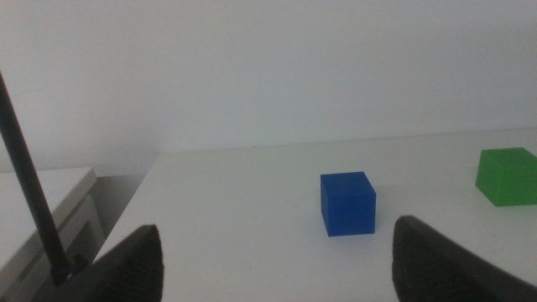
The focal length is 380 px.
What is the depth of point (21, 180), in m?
0.421
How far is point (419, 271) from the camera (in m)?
0.100
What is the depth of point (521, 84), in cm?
61.7
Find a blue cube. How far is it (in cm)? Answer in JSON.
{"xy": [347, 204], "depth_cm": 40.5}
